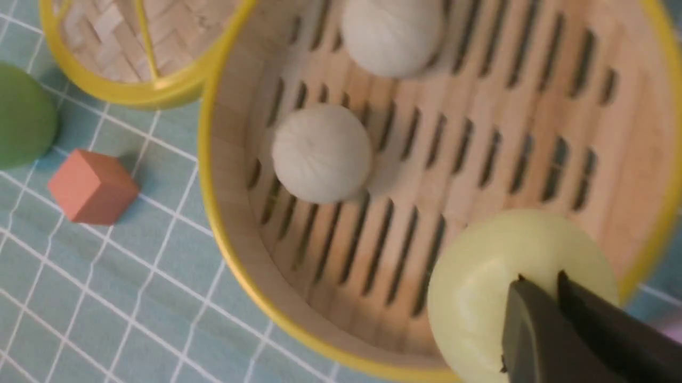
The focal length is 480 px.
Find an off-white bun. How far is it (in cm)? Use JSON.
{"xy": [321, 147], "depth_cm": 23.1}
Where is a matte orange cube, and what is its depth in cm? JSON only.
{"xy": [93, 188], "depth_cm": 32.9}
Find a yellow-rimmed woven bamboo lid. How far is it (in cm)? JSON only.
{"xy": [131, 46], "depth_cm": 34.7}
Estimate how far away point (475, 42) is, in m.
0.25
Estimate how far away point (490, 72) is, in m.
0.25
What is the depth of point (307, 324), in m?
0.23
